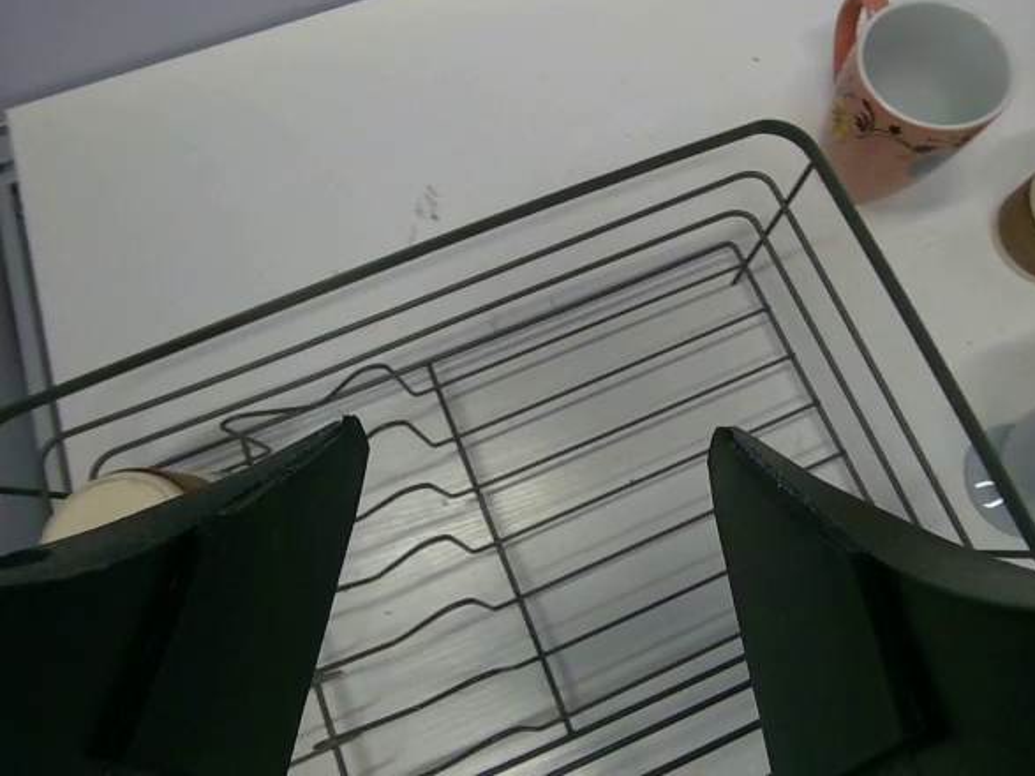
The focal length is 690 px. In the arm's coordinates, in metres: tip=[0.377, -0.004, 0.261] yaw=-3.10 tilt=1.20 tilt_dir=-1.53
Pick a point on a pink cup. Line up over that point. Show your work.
Pink cup: pixel (917, 89)
Where the gripper would land: (554, 527)
Offset right in the picture ≈ 0.208 m
Offset up in the picture ≈ 0.243 m
Picture right, in the arm's axes = (cos(yaw), sin(yaw)) = (cos(-3.10), sin(-3.10)) = (-0.999, -0.042)
Picture up, in the arm's axes = (-sin(yaw), cos(yaw)) = (0.042, -0.999)
Move = offset right × picture right + offset up × picture up = 0.208 × (-0.999, -0.042) + 0.243 × (0.042, -0.999) = (-0.198, -0.251) m
Goal = tip + move = (0.377, -0.004) + (-0.198, -0.251) = (0.179, -0.255) m
Length of the move = √((-0.198)² + (-0.251)²) = 0.320 m
Lined up already (within 0.02 m)? 0.320 ≥ 0.02, so no
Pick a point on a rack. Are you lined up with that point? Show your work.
Rack: pixel (538, 441)
Where the gripper would land: (554, 527)
Offset right in the picture ≈ -0.009 m
Offset up in the picture ≈ 0.047 m
Picture right, in the arm's axes = (cos(yaw), sin(yaw)) = (cos(-3.10), sin(-3.10)) = (-0.999, -0.042)
Picture up, in the arm's axes = (-sin(yaw), cos(yaw)) = (0.042, -0.999)
Move = offset right × picture right + offset up × picture up = -0.009 × (-0.999, -0.042) + 0.047 × (0.042, -0.999) = (0.011, -0.047) m
Goal = tip + move = (0.377, -0.004) + (0.011, -0.047) = (0.388, -0.051) m
Length of the move = √(0.011² + (-0.047)²) = 0.048 m
Lined up (within 0.02 m)? 0.048 ≥ 0.02, so no
